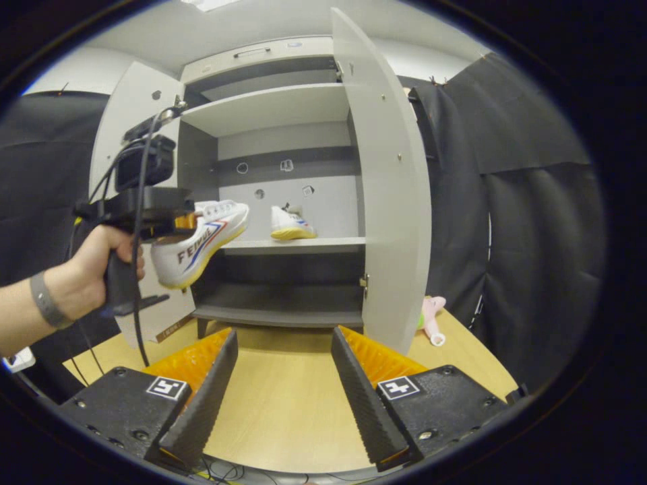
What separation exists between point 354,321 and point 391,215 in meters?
0.29

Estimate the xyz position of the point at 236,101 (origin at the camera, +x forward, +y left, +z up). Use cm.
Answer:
(42.7, 20.7, 43.9)

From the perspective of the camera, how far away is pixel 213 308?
1.635ft

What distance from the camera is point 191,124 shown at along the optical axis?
48.8cm

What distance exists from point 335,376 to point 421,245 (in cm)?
39.1

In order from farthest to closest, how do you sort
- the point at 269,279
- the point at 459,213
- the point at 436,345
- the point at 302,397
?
1. the point at 459,213
2. the point at 269,279
3. the point at 436,345
4. the point at 302,397

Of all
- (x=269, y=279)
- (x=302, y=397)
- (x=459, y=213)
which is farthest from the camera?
(x=459, y=213)

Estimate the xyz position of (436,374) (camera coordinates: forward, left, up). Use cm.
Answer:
(7.3, -5.8, -6.8)

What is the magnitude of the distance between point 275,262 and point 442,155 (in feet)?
3.33

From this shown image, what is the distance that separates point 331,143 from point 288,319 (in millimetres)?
624

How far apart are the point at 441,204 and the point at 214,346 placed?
3.637 feet

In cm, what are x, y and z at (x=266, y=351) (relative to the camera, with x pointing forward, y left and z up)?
(48.7, 13.8, -32.7)

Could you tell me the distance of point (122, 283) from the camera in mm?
131

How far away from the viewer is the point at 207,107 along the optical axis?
0.42 meters

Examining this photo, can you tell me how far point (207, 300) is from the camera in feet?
1.77

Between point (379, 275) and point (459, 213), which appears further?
point (459, 213)

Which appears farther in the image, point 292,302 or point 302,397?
point 292,302

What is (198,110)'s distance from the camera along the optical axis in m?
0.42

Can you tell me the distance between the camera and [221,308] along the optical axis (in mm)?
504

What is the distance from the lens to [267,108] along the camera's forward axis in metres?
0.50

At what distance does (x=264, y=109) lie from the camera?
0.51 m

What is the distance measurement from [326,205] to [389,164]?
17.36 inches

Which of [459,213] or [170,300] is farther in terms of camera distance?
[459,213]
